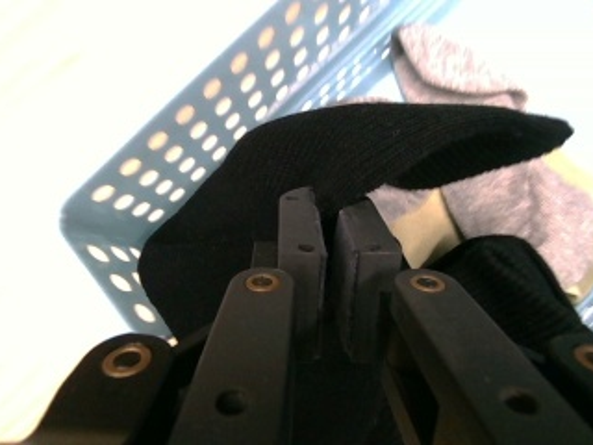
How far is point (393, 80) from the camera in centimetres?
22.6

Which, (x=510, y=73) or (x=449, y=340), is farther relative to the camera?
(x=510, y=73)

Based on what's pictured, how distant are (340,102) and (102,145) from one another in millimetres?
142

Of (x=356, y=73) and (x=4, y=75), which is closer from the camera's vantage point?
(x=356, y=73)

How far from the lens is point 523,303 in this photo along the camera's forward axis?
15.8 centimetres

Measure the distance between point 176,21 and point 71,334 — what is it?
0.196 meters

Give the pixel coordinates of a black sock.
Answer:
(384, 147)

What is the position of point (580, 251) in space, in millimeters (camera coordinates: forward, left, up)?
(182, -129, -13)

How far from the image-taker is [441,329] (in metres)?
0.064

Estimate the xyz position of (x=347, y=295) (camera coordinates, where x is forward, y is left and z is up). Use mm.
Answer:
(90, -11, -16)

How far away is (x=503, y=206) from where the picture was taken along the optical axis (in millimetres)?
194

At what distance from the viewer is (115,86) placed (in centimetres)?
24.4

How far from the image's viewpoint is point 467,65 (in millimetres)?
210

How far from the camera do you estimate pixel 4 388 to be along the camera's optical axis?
0.223 m

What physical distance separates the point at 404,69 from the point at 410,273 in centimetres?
17.3

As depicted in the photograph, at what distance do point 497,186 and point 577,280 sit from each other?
55 mm

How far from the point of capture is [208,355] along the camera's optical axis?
0.059 m

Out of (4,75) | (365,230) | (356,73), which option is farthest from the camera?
(4,75)
